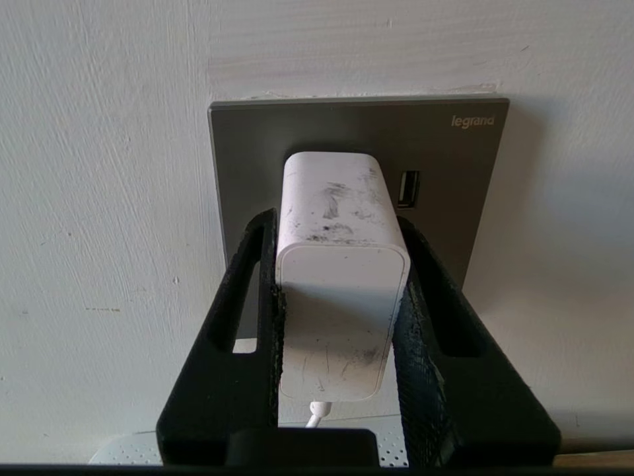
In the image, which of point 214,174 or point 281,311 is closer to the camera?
point 281,311

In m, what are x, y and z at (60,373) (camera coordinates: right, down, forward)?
(-0.117, 0.061, 0.186)

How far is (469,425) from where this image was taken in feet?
0.22

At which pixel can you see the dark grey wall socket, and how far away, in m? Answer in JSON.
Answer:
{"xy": [358, 126], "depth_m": 0.128}

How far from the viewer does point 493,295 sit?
0.18 metres

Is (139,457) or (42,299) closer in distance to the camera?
(42,299)

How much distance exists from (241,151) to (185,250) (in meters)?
0.05

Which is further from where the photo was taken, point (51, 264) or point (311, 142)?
point (51, 264)

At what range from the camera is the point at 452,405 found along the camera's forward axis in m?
0.07

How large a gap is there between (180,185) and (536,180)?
0.12 metres

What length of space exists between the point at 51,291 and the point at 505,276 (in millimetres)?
178

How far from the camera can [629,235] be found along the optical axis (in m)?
0.17

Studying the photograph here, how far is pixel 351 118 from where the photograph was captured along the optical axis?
4.96 inches

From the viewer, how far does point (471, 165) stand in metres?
0.14

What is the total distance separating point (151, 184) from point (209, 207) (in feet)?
0.07

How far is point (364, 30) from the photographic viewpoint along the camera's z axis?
0.398ft

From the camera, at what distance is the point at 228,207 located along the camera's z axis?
0.452ft

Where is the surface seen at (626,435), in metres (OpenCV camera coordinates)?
(0.165, 0.106, 0.238)

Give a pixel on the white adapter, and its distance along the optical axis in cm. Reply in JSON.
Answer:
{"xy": [341, 264], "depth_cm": 9.6}
